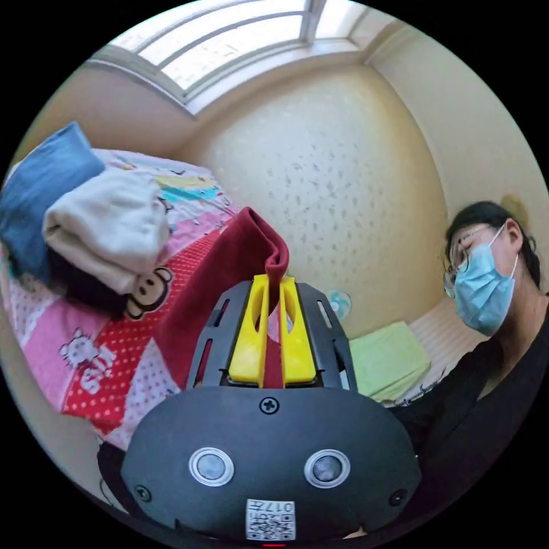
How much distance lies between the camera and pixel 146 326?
0.846 feet
